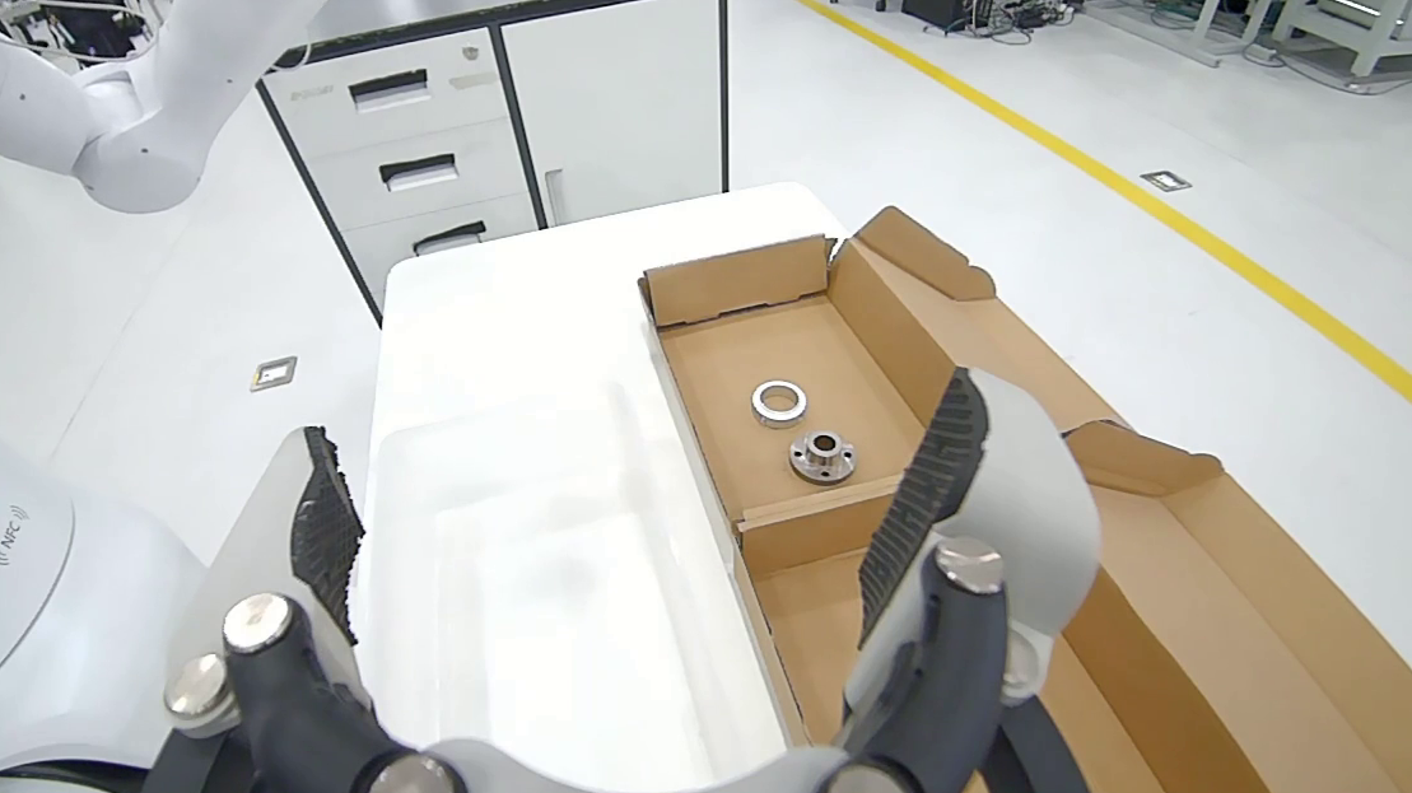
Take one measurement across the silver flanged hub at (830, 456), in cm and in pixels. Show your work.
Real size: about 5.6 cm
Edge pixels: (790, 456), (854, 456)
Size in the image = 854 - 790 = 64 px
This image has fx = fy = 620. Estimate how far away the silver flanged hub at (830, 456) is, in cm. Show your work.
Distance = focal length * real size / size in the image = 620 * 5.6 / 64 = 54.2 cm
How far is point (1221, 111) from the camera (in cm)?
229.3
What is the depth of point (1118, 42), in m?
2.85
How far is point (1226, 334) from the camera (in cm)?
149.6
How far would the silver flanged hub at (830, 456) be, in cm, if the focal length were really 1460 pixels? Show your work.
Distance = focal length * real size / size in the image = 1460 * 5.6 / 64 = 127.7 cm
